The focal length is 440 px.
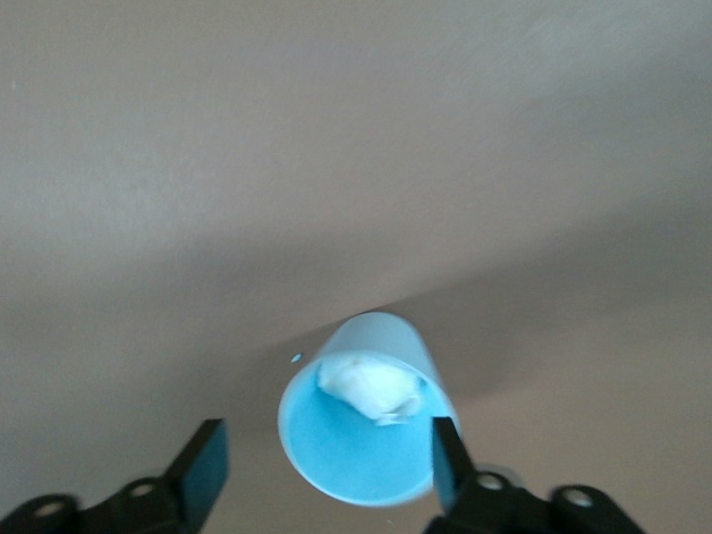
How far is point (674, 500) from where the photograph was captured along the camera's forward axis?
276mm

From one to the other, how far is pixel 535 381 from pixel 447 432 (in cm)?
15.1

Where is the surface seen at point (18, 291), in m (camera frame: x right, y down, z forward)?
(-0.220, 0.016, 0.284)

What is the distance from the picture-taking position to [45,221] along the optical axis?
0.885ft

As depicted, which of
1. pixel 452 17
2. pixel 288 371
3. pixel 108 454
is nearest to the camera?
pixel 452 17

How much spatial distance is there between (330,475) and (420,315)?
0.10 metres

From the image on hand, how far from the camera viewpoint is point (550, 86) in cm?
22.2

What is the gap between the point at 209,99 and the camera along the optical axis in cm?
24.0

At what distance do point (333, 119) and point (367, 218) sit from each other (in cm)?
5.6

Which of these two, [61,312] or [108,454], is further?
[108,454]

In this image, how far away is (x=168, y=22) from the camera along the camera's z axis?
0.23 meters

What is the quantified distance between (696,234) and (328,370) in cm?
21.2

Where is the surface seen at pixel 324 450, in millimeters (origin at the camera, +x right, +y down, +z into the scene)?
(-15, 91, 216)

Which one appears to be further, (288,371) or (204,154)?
(288,371)

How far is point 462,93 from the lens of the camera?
0.23 m

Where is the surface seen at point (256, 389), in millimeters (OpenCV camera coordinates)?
(-65, 80, 285)

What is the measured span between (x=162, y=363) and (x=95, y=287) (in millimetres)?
64

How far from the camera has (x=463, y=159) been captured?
0.23m

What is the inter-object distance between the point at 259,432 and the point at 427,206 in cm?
18.6

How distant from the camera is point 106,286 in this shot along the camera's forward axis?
0.28 m

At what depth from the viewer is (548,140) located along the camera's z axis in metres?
0.23

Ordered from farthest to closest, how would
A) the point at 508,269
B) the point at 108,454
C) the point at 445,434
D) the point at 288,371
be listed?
the point at 108,454, the point at 288,371, the point at 508,269, the point at 445,434

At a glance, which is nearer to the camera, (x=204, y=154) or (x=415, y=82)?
(x=415, y=82)
